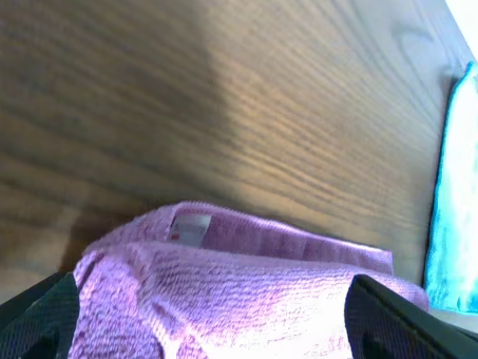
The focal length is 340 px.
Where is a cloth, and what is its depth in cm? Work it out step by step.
Position in the image: (457, 258)
Opposite edges: (456, 311), (470, 65)
Size in pixels = √((470 - 456)² + (311 - 65)²) = 246 px
Actual size ≈ 32.9 cm
Depth = focal length · actual size / size in pixels = 340 · 32.9 / 246 = 45.5 cm
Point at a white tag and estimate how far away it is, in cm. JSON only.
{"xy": [190, 226], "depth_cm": 15.1}
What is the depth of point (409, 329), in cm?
6.5
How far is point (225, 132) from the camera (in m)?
0.172
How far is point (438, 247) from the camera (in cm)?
39.9
